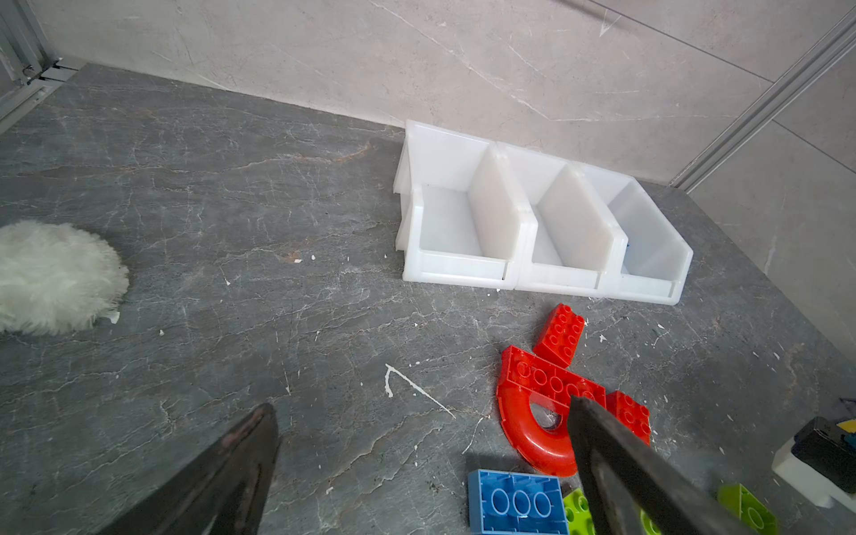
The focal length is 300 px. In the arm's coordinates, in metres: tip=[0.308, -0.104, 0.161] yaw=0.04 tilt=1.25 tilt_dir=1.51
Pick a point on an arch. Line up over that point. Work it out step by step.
Arch: pixel (533, 431)
Spot straight below the gripper: (363, 499)
Error right in the image ~ 0.131 m
Error up in the image ~ 0.043 m
Image right, in the arm's axes = (cos(yaw), sin(yaw)) = (cos(0.04), sin(0.04)) = (0.999, 0.040)
Image up, in the arm's axes = (-sin(yaw), cos(yaw)) = (-0.040, 0.999)
Move = error right * image right + error up * image up = 0.131 * (0.999, 0.040) + 0.043 * (-0.040, 0.999) = (0.129, 0.048) m
Goal = tip + move = (0.308, -0.104) + (0.129, 0.048) = (0.437, -0.056) m
Length of the move = sqrt(0.129**2 + 0.048**2) = 0.138 m
Lined up already (within 0.02 m)? 0.138 >= 0.02, so no
